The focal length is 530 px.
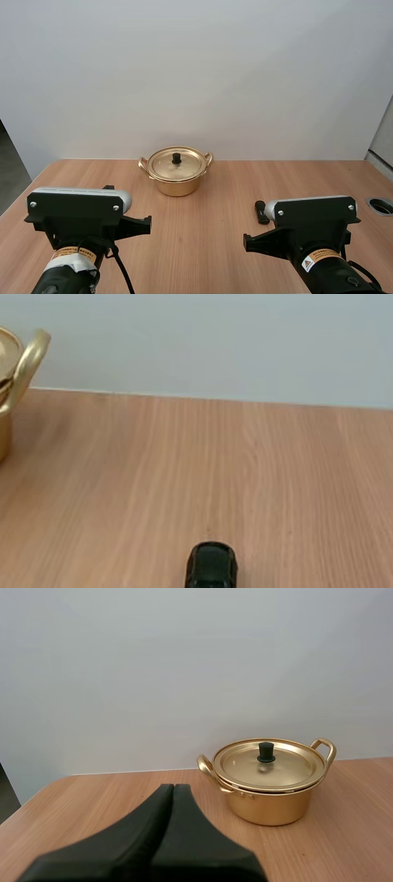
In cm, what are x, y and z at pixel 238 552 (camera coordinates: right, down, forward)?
(2.5, 6.7, 31.2)

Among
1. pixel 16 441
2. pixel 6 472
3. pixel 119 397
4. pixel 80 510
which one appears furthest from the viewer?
pixel 119 397

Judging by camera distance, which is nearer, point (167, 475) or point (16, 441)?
point (167, 475)

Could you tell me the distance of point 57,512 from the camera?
1.111 ft

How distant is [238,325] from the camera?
0.45 metres

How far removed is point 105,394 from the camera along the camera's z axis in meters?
0.49

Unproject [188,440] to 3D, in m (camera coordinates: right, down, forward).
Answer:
(-0.007, 0.000, 0.422)

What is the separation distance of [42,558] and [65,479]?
8.1 cm

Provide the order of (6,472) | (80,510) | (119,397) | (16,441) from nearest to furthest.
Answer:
(80,510) < (6,472) < (16,441) < (119,397)

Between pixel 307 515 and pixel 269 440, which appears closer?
pixel 307 515

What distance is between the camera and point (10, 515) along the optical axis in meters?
0.34

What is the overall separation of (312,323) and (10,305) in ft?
0.85

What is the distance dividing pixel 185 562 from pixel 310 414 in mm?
215

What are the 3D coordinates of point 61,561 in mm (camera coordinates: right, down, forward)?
(-79, 71, 301)

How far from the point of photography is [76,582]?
0.941ft

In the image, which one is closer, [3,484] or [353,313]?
[3,484]

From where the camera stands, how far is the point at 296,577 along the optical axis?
0.30 meters

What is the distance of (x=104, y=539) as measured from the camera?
0.32 m

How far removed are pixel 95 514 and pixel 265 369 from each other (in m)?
0.21

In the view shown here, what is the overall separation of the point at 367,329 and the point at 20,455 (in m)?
0.30

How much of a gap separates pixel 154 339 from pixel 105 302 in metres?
0.05

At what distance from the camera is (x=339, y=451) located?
1.362 ft

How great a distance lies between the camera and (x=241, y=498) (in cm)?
35.9
